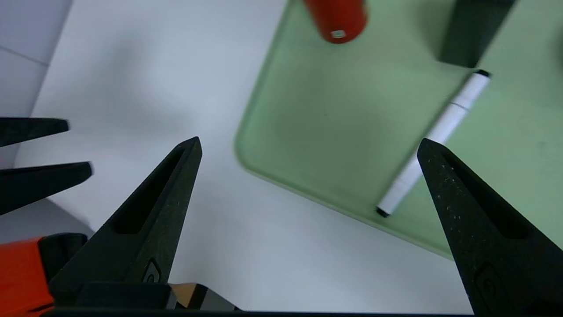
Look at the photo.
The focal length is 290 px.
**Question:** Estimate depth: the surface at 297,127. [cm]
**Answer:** Roughly 31.4 cm.

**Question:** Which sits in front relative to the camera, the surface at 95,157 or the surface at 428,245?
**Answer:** The surface at 428,245.

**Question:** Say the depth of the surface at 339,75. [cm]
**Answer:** Roughly 30.6 cm.

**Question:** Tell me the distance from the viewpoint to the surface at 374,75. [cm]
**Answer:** Roughly 29.3 cm.

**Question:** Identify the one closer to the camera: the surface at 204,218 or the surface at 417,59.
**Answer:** The surface at 417,59.

